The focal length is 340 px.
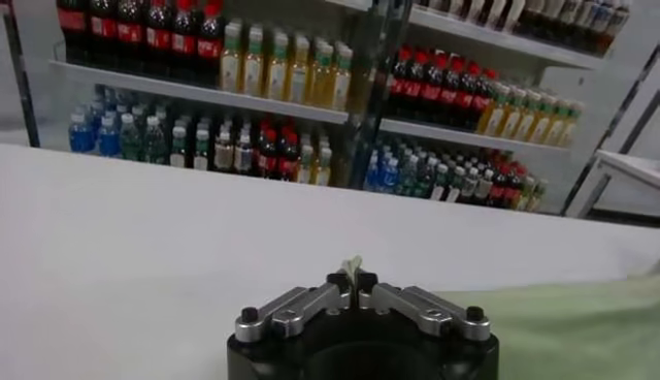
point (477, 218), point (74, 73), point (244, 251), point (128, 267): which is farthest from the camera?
point (74, 73)

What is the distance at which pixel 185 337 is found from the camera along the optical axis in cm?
24.9

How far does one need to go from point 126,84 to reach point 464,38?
1290 mm

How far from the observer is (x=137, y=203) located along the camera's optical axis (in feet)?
1.202

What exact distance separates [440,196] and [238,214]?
1.166 meters

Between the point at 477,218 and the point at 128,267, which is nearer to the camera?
the point at 128,267

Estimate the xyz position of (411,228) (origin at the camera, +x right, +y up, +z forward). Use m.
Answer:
(0.109, -0.044, 0.452)

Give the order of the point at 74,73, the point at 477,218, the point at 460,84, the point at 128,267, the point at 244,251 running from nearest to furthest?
1. the point at 128,267
2. the point at 244,251
3. the point at 477,218
4. the point at 74,73
5. the point at 460,84

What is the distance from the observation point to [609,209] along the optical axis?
2.404m

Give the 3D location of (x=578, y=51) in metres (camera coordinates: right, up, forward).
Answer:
(0.939, 0.545, 1.276)

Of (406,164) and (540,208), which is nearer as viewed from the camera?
(406,164)

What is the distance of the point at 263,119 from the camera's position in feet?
4.291

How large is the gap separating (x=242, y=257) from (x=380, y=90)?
0.865 m

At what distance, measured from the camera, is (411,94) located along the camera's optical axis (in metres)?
1.204

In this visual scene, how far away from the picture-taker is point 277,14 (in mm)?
1276

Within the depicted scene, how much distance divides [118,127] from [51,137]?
24.5 centimetres

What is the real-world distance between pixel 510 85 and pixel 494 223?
1.051 meters

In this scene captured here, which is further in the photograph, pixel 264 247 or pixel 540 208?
pixel 540 208

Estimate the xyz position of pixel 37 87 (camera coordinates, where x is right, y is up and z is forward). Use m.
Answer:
(-0.887, 0.327, 1.022)

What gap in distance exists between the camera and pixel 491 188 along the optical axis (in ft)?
4.668

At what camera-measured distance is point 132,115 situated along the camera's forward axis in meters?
1.097

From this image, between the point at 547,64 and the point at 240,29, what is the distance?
139.1 centimetres

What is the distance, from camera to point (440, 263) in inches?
15.75
